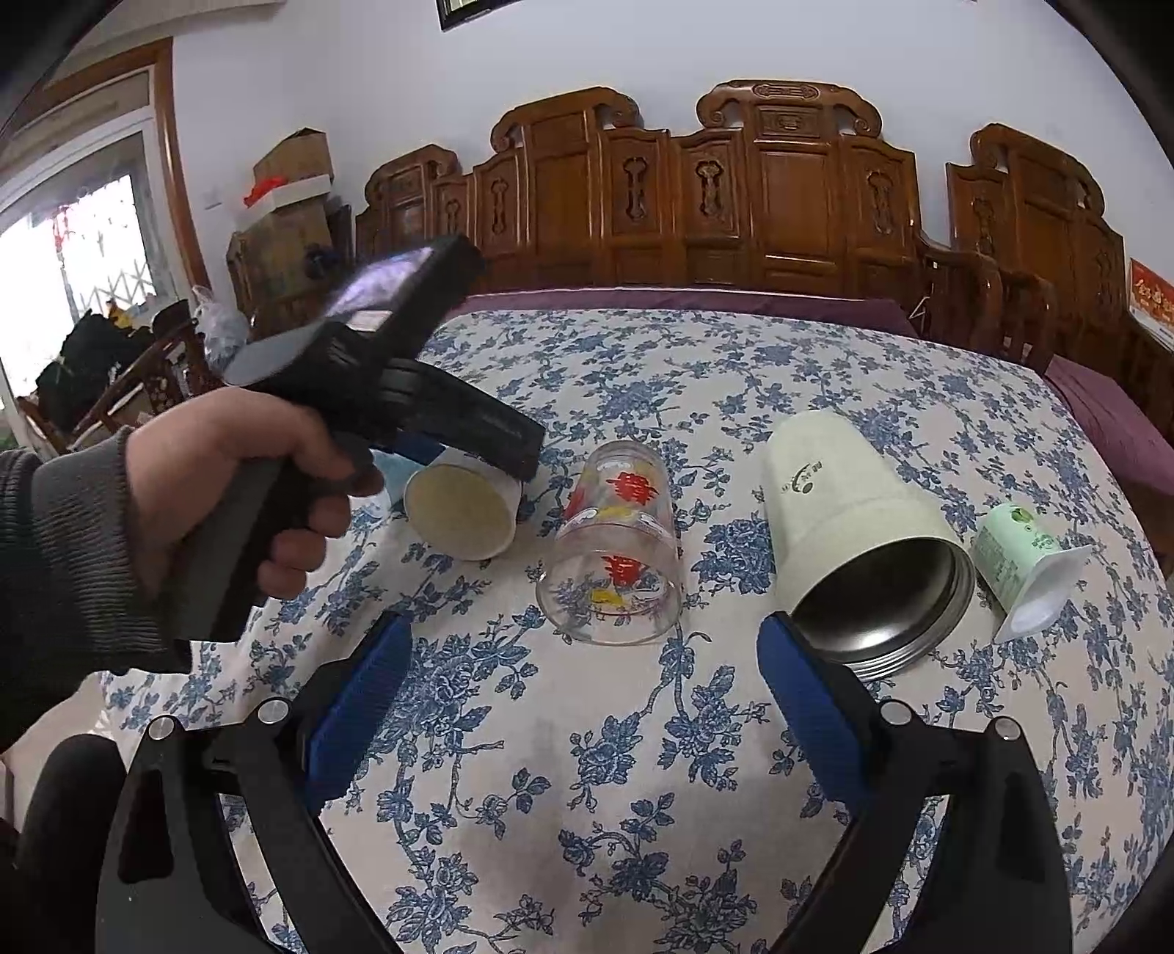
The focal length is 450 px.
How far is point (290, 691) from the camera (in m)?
0.210
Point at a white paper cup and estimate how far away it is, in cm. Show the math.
Pixel: (462, 505)
Edge pixels: (408, 480), (514, 532)
Apparent size = √((514 - 408)² + (532 - 480)²) = 118 px
Physical size ≈ 7.1 cm
Depth = focal length × physical size / apparent size = 450 × 7.1 / 118 = 27.1 cm
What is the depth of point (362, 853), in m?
0.138
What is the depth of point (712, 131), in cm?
92.5
